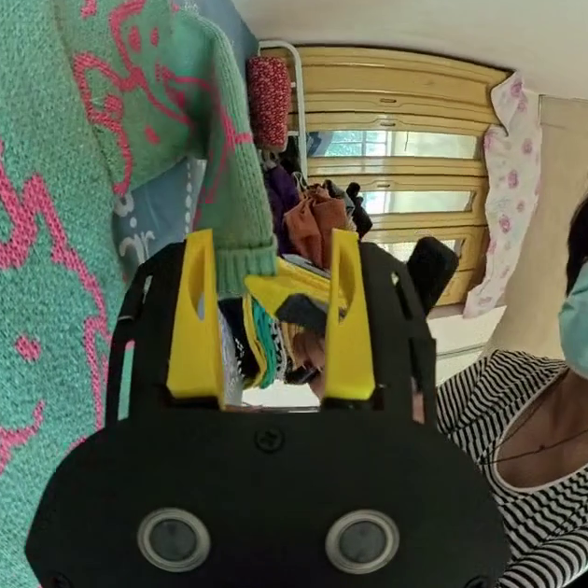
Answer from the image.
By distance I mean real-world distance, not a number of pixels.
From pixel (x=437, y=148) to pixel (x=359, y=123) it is 1.8 ft.
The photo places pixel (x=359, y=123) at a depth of 4.2 ft.
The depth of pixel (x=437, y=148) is 4.5 ft.
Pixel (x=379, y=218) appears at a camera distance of 5.7 ft.
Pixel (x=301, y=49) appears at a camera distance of 3.3 ft.
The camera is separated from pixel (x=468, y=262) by 6.3 ft.
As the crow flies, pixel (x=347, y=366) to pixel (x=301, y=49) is 5.3 ft.
